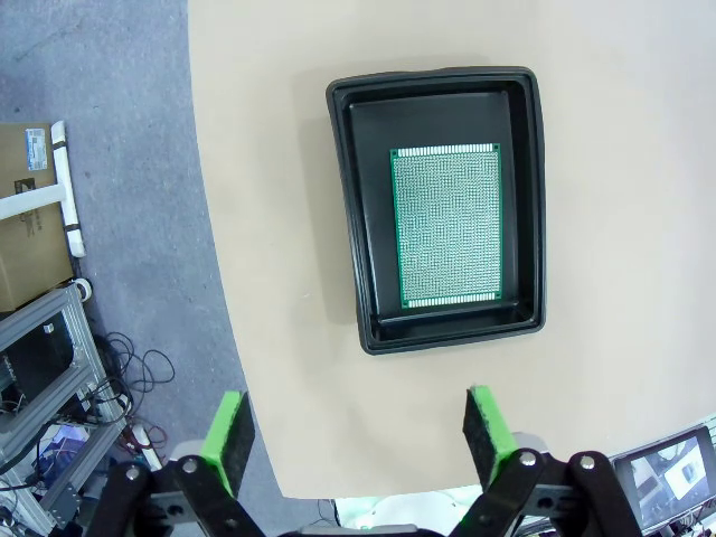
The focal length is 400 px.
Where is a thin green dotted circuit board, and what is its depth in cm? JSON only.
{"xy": [445, 185], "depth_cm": 27.9}
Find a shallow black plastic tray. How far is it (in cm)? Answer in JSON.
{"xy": [384, 112], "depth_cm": 26.2}
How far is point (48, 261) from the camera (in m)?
1.087
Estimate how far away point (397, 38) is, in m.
0.248
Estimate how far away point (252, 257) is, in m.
0.300
